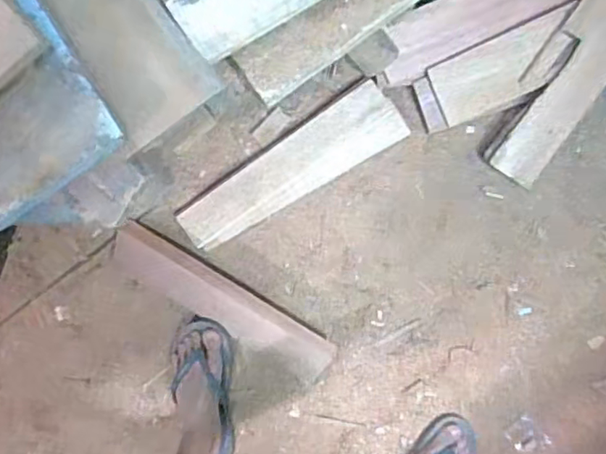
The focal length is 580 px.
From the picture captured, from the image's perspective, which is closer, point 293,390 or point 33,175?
point 33,175

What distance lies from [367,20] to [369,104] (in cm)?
34.2

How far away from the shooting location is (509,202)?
108.0cm

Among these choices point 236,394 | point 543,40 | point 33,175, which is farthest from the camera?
point 236,394

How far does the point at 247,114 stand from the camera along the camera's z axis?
1.106m

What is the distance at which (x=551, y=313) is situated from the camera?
3.622ft

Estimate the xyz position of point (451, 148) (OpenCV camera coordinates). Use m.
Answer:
(0.282, -0.149, 1.100)

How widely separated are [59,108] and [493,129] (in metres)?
0.773

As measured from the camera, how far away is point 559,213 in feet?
3.576

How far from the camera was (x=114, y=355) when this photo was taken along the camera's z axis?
1176mm

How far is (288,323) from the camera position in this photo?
113.2cm

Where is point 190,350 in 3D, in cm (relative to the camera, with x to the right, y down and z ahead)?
(-21.1, 23.1, 110.6)

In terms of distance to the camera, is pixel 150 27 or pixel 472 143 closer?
pixel 150 27

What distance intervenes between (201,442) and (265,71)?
0.662 meters

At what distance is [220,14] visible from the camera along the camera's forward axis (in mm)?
662

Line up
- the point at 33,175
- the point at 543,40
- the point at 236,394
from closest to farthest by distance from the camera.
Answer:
the point at 33,175 < the point at 543,40 < the point at 236,394

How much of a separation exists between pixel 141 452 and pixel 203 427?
0.215 metres

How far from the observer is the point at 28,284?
44.07 inches

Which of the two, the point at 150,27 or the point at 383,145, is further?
the point at 383,145

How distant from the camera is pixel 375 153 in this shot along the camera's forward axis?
1097 millimetres

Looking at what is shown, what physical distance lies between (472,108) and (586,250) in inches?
13.77

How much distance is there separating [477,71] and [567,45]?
0.533 ft

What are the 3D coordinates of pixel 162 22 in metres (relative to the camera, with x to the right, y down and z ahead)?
(-0.157, -0.229, 0.659)
